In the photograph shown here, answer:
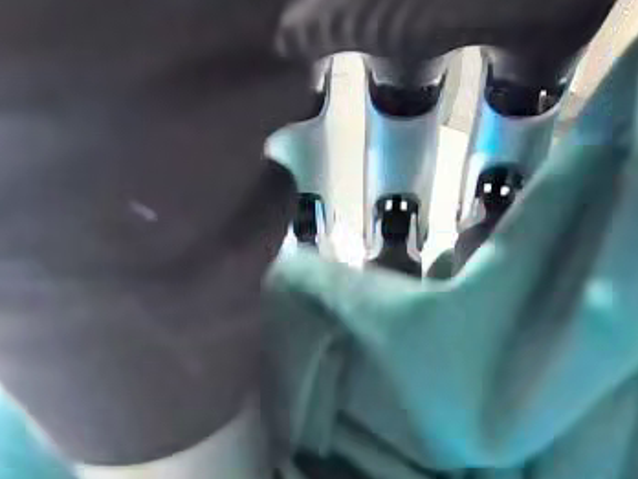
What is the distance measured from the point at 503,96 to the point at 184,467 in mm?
88

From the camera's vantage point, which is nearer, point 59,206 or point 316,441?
point 59,206

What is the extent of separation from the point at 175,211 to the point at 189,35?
21 millimetres

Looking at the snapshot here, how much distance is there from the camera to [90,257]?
2.46 inches

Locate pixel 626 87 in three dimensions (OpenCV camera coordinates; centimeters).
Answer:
(4.4, -2.2, 7.7)

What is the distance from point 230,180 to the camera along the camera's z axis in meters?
0.066

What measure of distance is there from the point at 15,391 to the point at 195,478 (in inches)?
0.95

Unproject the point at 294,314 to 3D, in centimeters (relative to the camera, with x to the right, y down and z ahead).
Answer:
(-0.4, 1.2, 8.9)

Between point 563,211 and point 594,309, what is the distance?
15 millimetres

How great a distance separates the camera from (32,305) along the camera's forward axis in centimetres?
6.4

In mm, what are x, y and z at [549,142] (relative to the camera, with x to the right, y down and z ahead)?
(53, -23, 126)

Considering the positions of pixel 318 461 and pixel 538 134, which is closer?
pixel 318 461

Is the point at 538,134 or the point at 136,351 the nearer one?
the point at 136,351

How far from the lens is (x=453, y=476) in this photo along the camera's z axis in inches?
3.32

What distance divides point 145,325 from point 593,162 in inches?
2.62

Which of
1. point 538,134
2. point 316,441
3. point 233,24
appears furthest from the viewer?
point 538,134

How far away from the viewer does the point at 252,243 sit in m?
0.073

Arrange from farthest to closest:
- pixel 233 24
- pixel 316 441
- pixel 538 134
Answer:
1. pixel 538 134
2. pixel 316 441
3. pixel 233 24

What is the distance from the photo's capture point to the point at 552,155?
0.086 metres

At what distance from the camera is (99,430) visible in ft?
0.221

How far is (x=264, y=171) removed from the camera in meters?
0.069

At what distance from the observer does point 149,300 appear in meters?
0.068
